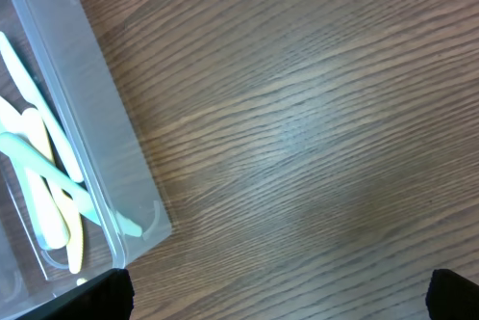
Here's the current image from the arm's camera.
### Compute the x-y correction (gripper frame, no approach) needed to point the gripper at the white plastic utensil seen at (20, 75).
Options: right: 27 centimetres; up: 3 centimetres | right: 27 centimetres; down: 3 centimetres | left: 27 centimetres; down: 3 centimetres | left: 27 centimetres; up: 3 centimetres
left: 27 centimetres; up: 3 centimetres

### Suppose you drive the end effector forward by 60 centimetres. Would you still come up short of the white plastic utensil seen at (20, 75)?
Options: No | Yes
No

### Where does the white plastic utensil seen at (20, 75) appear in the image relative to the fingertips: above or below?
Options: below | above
above

